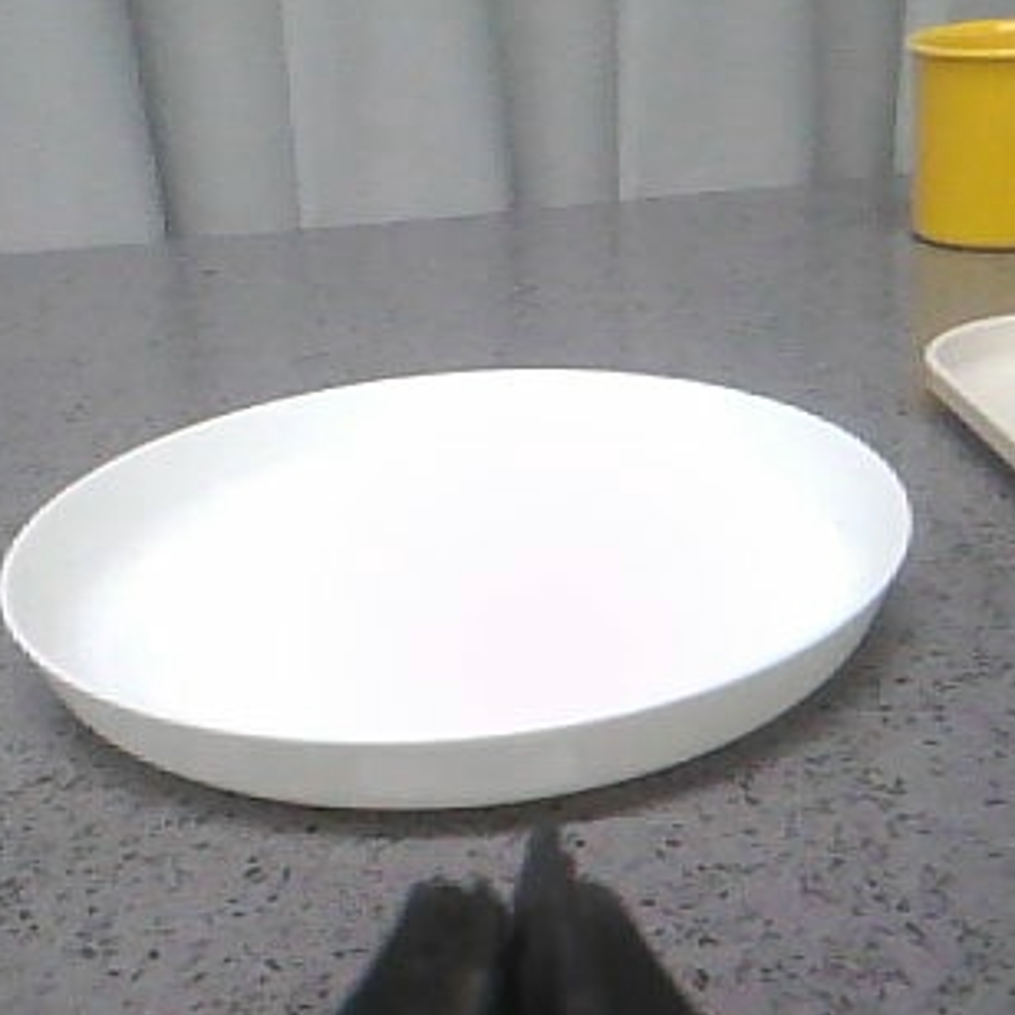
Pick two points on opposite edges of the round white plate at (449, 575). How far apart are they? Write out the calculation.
True size: about 16.9 cm
Edges: (3, 629), (903, 554)
Apparent size = sqrt((903 - 3)^2 + (629 - 554)^2) = 903 px
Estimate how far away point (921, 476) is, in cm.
39.5
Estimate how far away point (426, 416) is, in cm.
42.1
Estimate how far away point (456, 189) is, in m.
0.680
